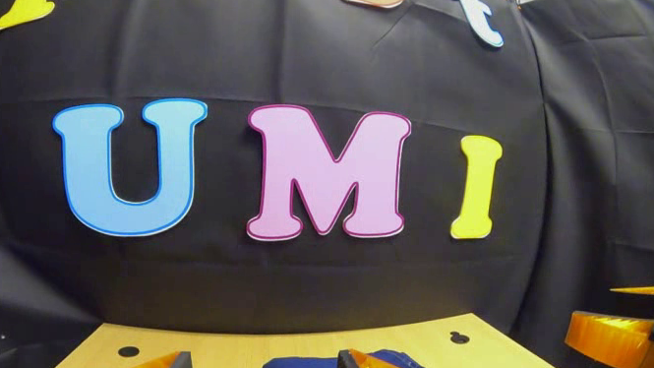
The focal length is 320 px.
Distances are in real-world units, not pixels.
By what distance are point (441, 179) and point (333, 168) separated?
0.270 m

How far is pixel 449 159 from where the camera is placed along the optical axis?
0.716 meters

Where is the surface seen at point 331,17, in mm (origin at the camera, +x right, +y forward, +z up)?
(30, 630, 433)

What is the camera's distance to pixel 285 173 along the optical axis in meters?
0.616

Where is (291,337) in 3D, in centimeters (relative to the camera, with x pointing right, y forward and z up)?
(-7.8, 72.6, -45.0)

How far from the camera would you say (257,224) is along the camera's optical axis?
2.020 feet

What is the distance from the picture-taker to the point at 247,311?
66.8cm

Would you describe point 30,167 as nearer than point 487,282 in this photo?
Yes

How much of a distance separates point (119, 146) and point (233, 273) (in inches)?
15.50

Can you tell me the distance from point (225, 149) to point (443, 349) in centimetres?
73.8

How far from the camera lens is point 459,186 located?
28.80 inches

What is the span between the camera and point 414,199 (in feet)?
2.304

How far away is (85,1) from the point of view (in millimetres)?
459

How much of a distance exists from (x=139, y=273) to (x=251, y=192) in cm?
33.6

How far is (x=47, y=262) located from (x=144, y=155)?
0.416 m

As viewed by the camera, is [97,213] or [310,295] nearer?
[97,213]

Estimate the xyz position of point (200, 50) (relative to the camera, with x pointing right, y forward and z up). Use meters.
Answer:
(-0.247, 0.563, 0.323)

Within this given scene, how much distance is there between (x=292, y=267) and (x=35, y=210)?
0.622 metres

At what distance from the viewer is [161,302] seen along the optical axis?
0.619 m

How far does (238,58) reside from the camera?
1.920 ft

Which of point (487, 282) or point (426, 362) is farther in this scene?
point (487, 282)
